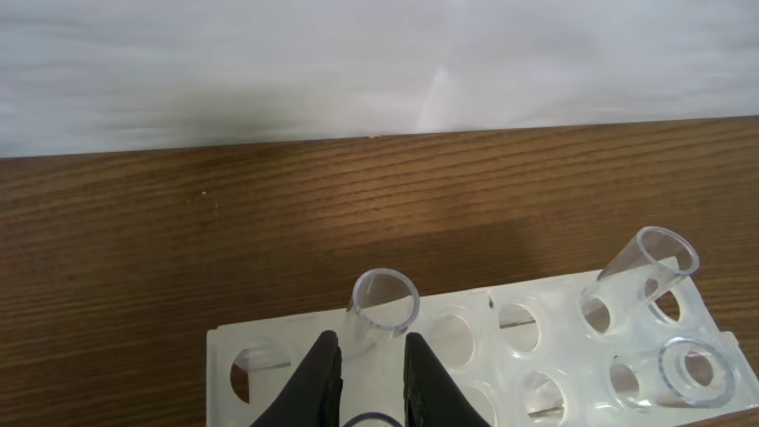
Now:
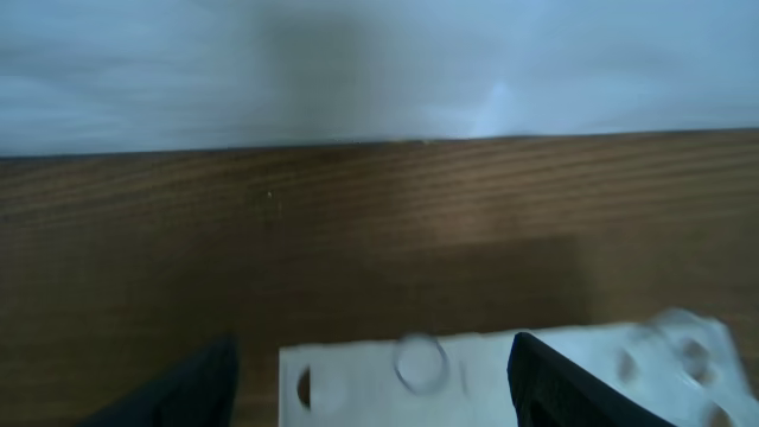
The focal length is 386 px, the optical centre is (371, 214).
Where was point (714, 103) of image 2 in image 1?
[629, 94]
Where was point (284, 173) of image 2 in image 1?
[219, 171]
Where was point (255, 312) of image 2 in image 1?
[187, 323]
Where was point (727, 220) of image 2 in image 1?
[656, 198]
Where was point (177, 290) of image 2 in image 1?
[87, 305]
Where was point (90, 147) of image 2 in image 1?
out of view
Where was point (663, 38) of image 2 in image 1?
[584, 21]
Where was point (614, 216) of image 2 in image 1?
[560, 200]
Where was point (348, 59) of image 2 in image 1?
[287, 34]
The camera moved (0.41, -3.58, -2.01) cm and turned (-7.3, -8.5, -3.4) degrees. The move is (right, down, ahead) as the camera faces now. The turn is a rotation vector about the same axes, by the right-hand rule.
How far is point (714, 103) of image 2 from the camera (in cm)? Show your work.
In image 1: (629, 94)
Lens distortion: small
Without the rotation = (629, 94) rotated by (7.3, 8.5, 3.4) degrees = (749, 38)
Shift in y = 38 − 103 = -65 px
Pixels from centre = 38 − 214 = -176 px
Depth = (focal length × move down − pixels from centre × move ahead) / shift = (386 × (-3.58) − (-176) × (-2.01)) / (-65) = (-1381.88 − 353.76) / (-65) = -1735.64 / (-65) = 26.7 cm
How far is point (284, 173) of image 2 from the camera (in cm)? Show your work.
In image 1: (219, 171)
Lens distortion: small
Without the rotation = (219, 171) rotated by (7.3, 8.5, 3.4) degrees = (283, 116)
Shift in y = 116 − 173 = -57 px
Pixels from centre = 116 − 214 = -98 px
Depth = (focal length × move down − pixels from centre × move ahead) / shift = (386 × (-3.58) − (-98) × (-2.01)) / (-57) = (-1381.88 − 196.98) / (-57) = -1578.86 / (-57) = 27.7 cm
